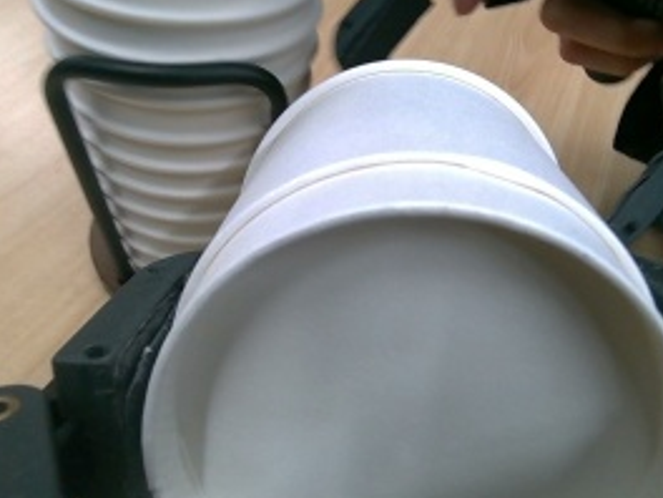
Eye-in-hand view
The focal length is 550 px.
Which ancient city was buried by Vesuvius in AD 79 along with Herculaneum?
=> Pompeii
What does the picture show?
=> A close-up of a white cup held between dark gripper jaws, with a stack of white cups in a dark-framed holder behind it on a wood-look surface.
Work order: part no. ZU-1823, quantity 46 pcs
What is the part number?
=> The part number is ZU-1823.
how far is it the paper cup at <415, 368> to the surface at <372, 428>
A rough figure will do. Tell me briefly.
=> ~1 centimetre
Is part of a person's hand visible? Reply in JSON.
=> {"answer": "yes"}
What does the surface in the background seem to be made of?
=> It seems to be made of light wood or a wood-look laminate.
